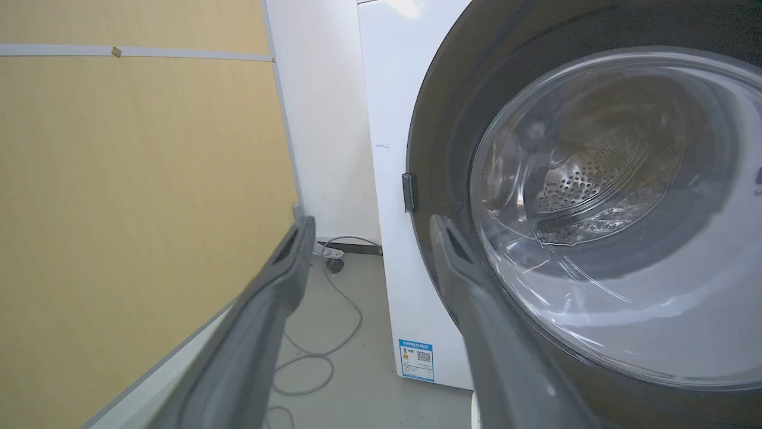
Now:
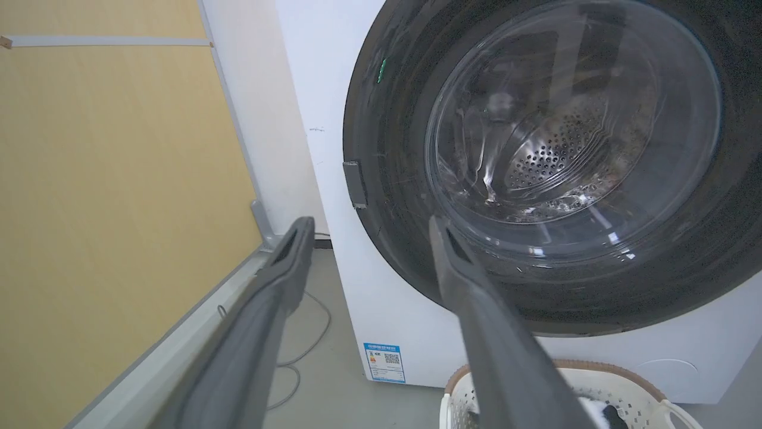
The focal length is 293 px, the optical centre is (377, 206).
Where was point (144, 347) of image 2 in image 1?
[195, 327]
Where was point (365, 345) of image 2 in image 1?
[400, 342]
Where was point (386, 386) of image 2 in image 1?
[414, 383]
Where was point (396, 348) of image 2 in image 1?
[429, 346]
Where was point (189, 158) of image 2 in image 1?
[247, 161]
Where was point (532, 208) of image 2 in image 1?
[563, 228]
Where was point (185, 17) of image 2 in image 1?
[254, 36]
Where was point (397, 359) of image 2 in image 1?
[428, 357]
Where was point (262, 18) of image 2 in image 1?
[321, 39]
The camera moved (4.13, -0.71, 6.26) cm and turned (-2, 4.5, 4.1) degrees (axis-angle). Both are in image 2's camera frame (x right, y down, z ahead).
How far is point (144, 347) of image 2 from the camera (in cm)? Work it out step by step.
In image 1: (195, 327)
Lens distortion: too large to triangulate
Depth by eye ≈ 72.2 cm
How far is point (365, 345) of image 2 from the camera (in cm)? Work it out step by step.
In image 1: (400, 342)
Lens distortion: small
Corrected for the turn = (400, 342) rotated by (2, -4.5, -4.1) degrees = (386, 328)
Shift in x = 386 − 365 = 21 px
Pixels from centre = 386 − 377 = 9 px
Depth = (focal length × move right − pixels from centre × move ahead) / shift = (293 × 4.13 − 9 × 6.26) / 21 = (1210.09 − 56.34) / 21 = 1153.75 / 21 = 54.9 cm
